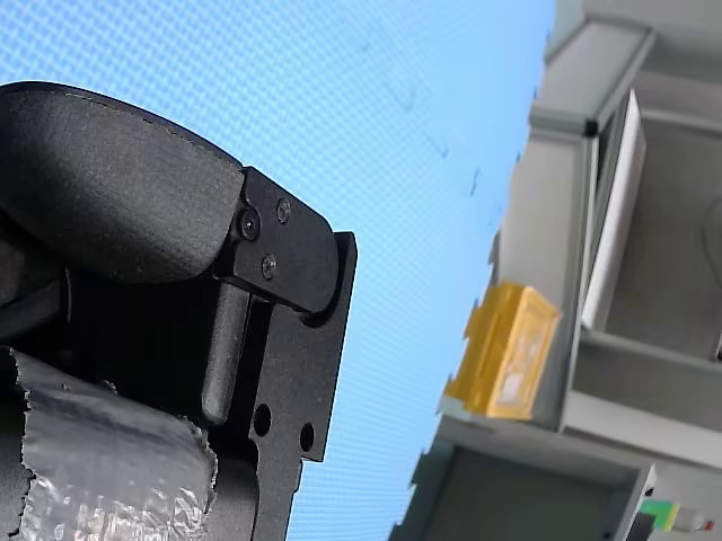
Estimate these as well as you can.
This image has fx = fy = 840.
what is distance of pixel x=529, y=384 to the camera
A) 1.4 m
B) 0.7 m
A) 1.4 m
Could you check which is nearer to the camera, pixel x=190, y=70 or pixel x=692, y=370?
A) pixel x=190, y=70
B) pixel x=692, y=370
A) pixel x=190, y=70
Which of pixel x=449, y=120 or pixel x=565, y=264 is the shorter distance from the camera?
A) pixel x=449, y=120
B) pixel x=565, y=264
A) pixel x=449, y=120
For this image, determine the depth of pixel x=634, y=96.
A) 7.1 m
B) 3.3 m
C) 15.4 m
D) 1.5 m
D) 1.5 m
does pixel x=555, y=85 sit further than 2.9 m away from the lens
A) No
B) Yes
A) No
Straight-line distance, pixel x=692, y=370 to pixel x=565, y=264?
A) 2.9 m
B) 0.4 m
C) 0.8 m
D) 1.5 m
B) 0.4 m
what is distance between pixel x=529, y=384 and pixel x=190, y=70
A) 1.2 m
B) 0.4 m
C) 2.2 m
D) 0.7 m
A) 1.2 m
